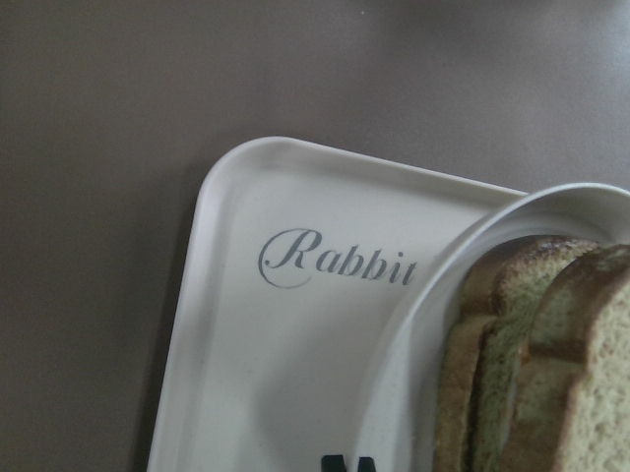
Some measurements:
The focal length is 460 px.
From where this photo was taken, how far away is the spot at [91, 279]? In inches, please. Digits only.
7.1
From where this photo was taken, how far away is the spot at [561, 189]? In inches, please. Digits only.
7.5
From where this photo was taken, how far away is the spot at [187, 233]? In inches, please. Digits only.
7.6
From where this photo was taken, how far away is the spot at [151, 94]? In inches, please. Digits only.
7.7
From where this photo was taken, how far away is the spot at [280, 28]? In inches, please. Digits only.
8.4
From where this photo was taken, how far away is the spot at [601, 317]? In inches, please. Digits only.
5.4
